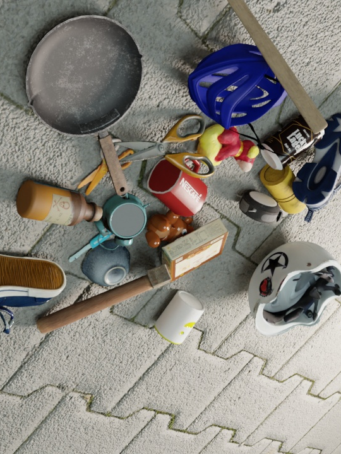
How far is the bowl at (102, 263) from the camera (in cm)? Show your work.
Edge pixels: (81, 263), (130, 263)
Actual size across the line of sight: about 10.2 cm
Size in pixels = 130 - 81 = 49 px
Focal length: about 580 px
Distance from the camera = focal length * actual size / size in pixels = 580 * 10.2 / 49 = 120.7 cm
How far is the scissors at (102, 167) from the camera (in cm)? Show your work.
Edge pixels: (118, 139), (78, 190)
Actual size across the line of sight: about 12.1 cm
Size in pixels = sqrt((118 - 78)^2 + (190 - 139)^2) = 65 px
Distance from the camera = focal length * actual size / size in pixels = 580 * 12.1 / 65 = 108.0 cm
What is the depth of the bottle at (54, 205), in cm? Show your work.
Edge pixels: (16, 195), (101, 217)
Actual size across the line of sight: about 16.0 cm
Size in pixels = sqrt((101 - 16)^2 + (217 - 195)^2) = 88 px
Distance from the camera = focal length * actual size / size in pixels = 580 * 16.0 / 88 = 105.5 cm
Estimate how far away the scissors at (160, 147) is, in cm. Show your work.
Edge pixels: (120, 161), (211, 161)
Actual size across the line of sight: about 16.9 cm
Size in pixels = 211 - 120 = 91 px
Distance from the camera = focal length * actual size / size in pixels = 580 * 16.9 / 91 = 107.7 cm
